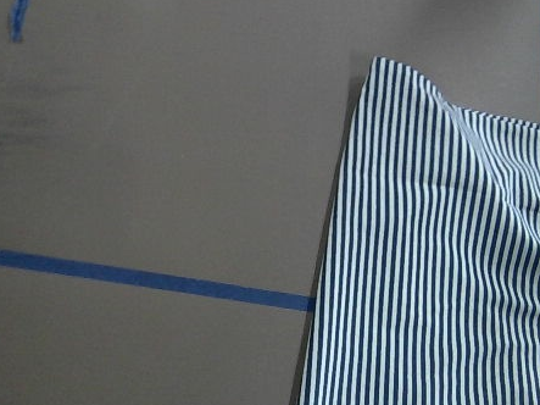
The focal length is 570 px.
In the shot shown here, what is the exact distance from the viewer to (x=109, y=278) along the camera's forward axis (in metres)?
0.350

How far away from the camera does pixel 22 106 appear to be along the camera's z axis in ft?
1.206

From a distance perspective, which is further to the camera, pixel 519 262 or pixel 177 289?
pixel 519 262

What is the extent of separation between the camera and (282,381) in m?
0.354

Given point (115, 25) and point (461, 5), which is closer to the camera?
point (115, 25)

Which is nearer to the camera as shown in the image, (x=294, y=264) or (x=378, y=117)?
(x=294, y=264)

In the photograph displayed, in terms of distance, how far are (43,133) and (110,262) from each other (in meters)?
0.094

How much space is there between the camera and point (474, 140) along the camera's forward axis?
16.56 inches

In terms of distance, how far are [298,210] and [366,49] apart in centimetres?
13.8

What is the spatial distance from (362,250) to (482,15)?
0.223m

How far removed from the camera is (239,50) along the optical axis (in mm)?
407

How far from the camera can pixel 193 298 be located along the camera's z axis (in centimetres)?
35.7

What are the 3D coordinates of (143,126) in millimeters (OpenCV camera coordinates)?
(-84, -50, 379)

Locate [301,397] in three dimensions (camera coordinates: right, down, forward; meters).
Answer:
(0.020, 0.122, 0.351)

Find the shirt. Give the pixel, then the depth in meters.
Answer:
(499,316), 0.392 meters

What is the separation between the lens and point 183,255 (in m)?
0.362

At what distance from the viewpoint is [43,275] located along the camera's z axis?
13.53 inches

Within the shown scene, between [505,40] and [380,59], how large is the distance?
0.383 feet
